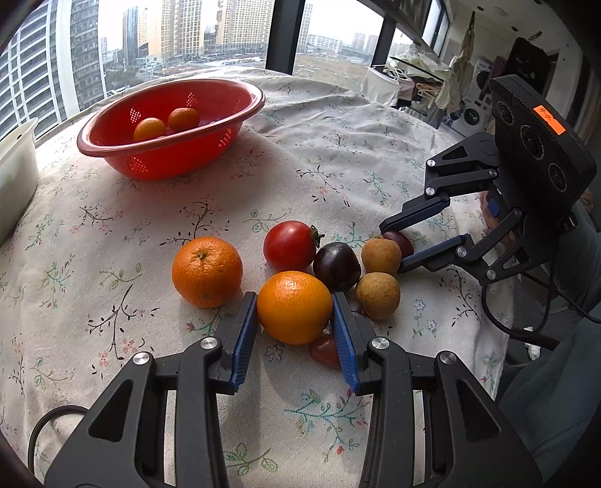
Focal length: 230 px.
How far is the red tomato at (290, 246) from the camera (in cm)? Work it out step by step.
Real size ≈ 3.4 cm
Edges: (266, 235), (314, 257)
Apparent size = √((314 - 266)² + (257 - 235)²) = 53 px
Distance = focal length · real size / apparent size = 230 · 3.4 / 53 = 14.8 cm
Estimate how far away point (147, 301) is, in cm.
13.2
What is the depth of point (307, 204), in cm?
20.7
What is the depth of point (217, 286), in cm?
12.2
